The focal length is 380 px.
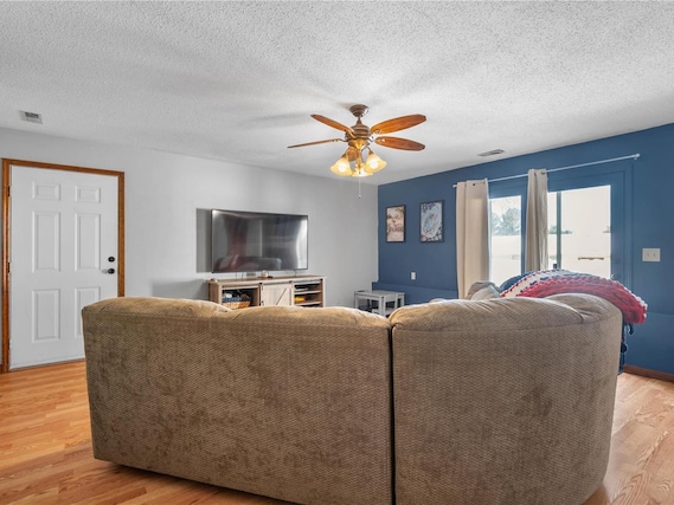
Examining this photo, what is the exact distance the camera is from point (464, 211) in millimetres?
4870

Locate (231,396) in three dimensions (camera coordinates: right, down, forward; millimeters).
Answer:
(-436, 595, 1533)

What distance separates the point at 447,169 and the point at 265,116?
2.96 meters

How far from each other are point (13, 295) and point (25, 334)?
38cm

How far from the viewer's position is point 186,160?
14.1ft

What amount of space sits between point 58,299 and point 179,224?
138 centimetres

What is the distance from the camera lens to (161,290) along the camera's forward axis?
13.5 ft

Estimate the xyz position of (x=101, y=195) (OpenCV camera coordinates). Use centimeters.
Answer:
(-240, -58, 373)

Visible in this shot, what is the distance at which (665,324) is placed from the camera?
133 inches

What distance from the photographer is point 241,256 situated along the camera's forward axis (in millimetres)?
4587

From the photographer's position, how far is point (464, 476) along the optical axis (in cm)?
136

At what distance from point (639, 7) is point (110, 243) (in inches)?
171

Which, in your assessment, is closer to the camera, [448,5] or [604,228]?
[448,5]

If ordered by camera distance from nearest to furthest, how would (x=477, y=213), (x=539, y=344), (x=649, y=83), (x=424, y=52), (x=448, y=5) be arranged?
(x=539, y=344) < (x=448, y=5) < (x=424, y=52) < (x=649, y=83) < (x=477, y=213)

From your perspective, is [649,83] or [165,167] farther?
[165,167]

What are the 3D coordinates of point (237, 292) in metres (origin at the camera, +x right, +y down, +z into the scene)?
(-1.23, 0.50, 4.59)

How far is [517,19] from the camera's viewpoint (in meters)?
1.82

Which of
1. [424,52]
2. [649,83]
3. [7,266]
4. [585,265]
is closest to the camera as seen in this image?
[424,52]

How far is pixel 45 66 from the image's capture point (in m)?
2.19

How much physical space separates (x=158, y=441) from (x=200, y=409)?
1.02ft

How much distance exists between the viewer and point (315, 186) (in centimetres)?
548

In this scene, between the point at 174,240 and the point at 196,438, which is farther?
the point at 174,240

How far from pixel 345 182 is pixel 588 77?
12.2ft
